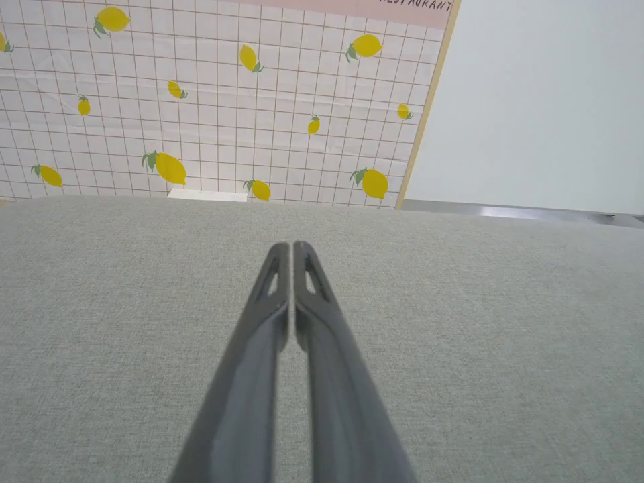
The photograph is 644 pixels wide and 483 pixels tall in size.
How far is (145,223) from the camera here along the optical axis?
13.57 inches

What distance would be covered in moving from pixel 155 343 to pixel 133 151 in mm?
780

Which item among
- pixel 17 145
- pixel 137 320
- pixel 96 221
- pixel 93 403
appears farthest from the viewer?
pixel 17 145

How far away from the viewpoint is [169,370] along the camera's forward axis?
0.203 metres

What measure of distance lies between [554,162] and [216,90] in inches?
46.25

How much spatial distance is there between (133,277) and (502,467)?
290mm

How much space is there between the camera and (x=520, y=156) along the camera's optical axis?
1.204 meters

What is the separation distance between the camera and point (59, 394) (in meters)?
0.176

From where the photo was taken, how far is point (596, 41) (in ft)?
3.371

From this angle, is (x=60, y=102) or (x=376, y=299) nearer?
(x=376, y=299)

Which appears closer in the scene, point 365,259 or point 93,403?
point 93,403

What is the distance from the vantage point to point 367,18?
2.464 ft

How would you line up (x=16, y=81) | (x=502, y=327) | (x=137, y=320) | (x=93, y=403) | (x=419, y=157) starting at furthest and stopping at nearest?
(x=419, y=157) → (x=16, y=81) → (x=502, y=327) → (x=137, y=320) → (x=93, y=403)

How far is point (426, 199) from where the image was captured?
4.073ft

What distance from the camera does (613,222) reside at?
1.438 metres

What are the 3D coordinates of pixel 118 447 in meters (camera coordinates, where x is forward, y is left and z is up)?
(0.163, 0.108, -0.111)

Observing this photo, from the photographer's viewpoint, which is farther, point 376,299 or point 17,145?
point 17,145

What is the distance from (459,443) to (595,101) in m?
1.360

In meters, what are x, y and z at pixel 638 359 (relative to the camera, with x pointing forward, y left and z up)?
(0.288, -0.255, -0.096)

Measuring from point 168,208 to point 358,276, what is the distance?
0.246 meters

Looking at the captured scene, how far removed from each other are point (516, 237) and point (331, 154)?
0.562 metres

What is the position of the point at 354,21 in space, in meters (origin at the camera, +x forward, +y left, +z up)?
(0.749, -0.075, 0.511)

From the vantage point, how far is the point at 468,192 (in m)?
1.252
